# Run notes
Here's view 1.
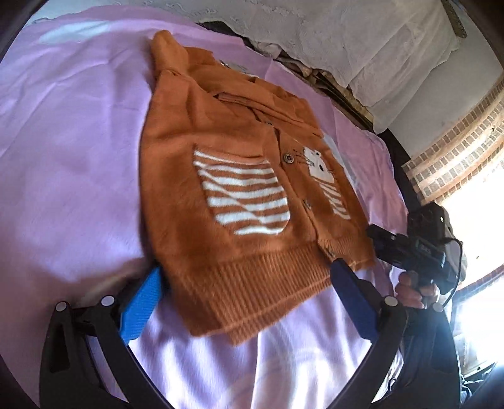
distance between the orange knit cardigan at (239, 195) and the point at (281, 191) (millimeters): 46
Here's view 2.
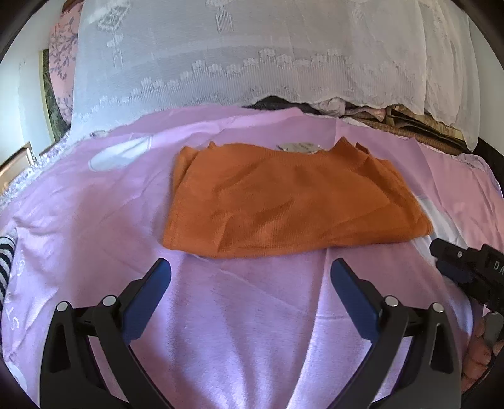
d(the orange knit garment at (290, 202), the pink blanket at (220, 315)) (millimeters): 127
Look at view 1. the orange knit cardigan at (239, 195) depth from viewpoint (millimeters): 143
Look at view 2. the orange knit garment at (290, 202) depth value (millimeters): 196
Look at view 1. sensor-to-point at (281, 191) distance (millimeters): 171
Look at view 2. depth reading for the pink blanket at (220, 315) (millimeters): 124
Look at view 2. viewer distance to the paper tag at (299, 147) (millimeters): 360
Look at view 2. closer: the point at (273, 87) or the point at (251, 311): point at (251, 311)
